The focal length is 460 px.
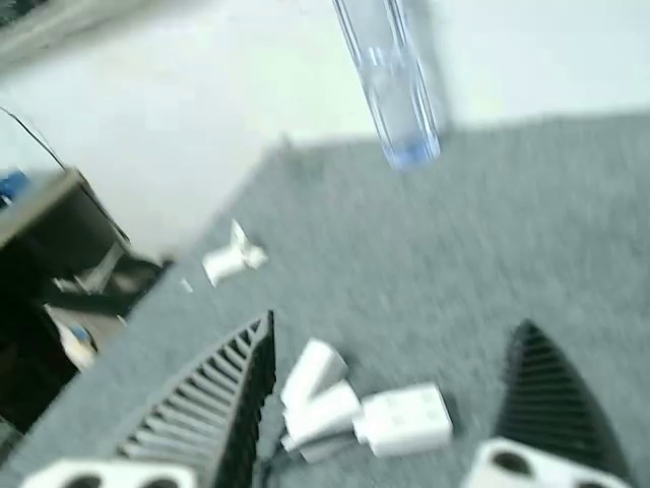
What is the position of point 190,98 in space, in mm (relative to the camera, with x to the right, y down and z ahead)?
(-198, -219, 686)

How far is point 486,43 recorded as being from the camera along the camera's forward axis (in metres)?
0.467

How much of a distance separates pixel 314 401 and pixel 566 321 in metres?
0.181

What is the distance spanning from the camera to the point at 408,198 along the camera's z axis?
48.7 centimetres

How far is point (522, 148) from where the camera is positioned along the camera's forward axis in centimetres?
47.9

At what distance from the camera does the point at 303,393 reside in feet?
1.047

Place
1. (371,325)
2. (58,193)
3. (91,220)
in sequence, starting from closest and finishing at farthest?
(371,325) → (58,193) → (91,220)

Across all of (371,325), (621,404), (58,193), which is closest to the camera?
(621,404)

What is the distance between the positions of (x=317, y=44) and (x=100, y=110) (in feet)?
1.497

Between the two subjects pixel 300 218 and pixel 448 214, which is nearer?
pixel 448 214

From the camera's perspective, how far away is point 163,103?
719 mm

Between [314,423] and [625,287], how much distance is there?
9.14 inches

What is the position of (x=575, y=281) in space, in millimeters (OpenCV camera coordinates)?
(184, 26, 335)

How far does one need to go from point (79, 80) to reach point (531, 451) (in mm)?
866

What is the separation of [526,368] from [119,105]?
808 mm

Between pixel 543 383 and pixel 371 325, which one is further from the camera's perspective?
pixel 371 325

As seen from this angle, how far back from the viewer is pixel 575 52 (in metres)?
0.442

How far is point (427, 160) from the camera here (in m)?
0.530

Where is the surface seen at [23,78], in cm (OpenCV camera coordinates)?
(-53.5, -29.7, 81.8)

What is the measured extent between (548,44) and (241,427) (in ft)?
1.590

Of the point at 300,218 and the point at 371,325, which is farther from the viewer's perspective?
the point at 300,218

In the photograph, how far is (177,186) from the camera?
86.1 cm

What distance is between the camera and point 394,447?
0.921 ft
